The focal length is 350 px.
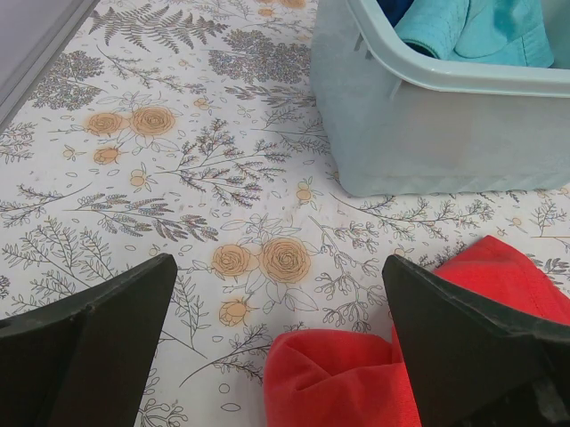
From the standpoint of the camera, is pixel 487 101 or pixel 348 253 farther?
pixel 348 253

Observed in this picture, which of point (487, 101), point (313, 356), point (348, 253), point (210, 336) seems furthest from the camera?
point (348, 253)

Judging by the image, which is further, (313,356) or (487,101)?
(487,101)

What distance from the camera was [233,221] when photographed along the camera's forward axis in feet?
0.91

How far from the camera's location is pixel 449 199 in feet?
1.07

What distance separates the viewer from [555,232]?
32.8 cm

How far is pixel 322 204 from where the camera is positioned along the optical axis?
300 millimetres

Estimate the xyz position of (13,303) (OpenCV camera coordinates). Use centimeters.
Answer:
(-17.4, 5.4, 21.7)

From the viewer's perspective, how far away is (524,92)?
193mm

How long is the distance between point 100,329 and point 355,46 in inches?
8.23

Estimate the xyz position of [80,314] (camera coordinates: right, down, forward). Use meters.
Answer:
(-0.050, 0.023, 0.083)

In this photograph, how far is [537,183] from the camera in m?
0.34

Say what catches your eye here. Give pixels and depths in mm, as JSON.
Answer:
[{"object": "teal hat", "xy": [485, 30], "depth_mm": 310}, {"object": "bin wall", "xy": [427, 133], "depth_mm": 231}]

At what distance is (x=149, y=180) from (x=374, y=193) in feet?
0.63

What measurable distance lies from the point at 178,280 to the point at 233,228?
5.8 cm

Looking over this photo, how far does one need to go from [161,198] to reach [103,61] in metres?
0.19

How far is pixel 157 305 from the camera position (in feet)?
0.42

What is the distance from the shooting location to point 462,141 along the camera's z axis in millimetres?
244
